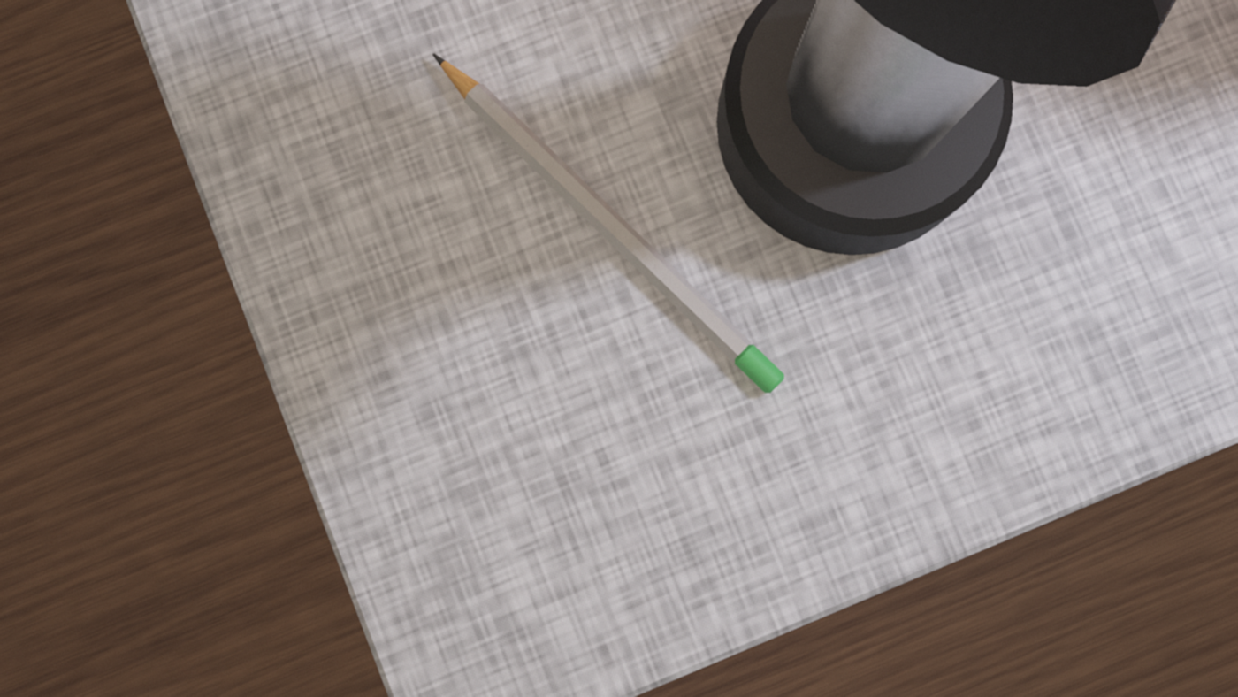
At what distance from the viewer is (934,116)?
27.3 centimetres

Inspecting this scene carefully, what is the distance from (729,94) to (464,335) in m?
0.11

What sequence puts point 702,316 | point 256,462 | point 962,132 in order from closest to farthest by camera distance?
point 962,132
point 702,316
point 256,462

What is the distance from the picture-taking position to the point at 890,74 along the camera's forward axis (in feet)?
0.83

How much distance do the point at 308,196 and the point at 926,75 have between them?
0.20 m

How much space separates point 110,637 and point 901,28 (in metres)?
1.03

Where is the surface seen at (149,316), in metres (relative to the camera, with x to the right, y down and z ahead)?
(-0.437, -0.030, 1.086)

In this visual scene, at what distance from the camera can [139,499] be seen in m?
1.07

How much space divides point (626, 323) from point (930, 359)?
0.303 ft

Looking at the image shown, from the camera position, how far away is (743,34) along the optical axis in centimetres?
33.0

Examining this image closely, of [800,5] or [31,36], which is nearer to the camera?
[800,5]

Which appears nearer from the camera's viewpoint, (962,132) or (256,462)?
(962,132)

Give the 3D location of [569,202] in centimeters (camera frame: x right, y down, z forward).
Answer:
(-1.5, -4.4, 35.3)

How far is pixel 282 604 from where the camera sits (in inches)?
41.59

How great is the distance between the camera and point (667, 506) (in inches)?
13.69

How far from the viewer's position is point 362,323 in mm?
354

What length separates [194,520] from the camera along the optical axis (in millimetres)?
1065

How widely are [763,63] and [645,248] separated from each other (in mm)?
64

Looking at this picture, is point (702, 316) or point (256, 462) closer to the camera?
point (702, 316)

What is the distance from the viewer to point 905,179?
1.060 feet

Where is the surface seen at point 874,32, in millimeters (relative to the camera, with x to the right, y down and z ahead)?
(53, -66, 243)

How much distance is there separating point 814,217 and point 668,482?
0.09 m

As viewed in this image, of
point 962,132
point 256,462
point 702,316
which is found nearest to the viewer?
point 962,132
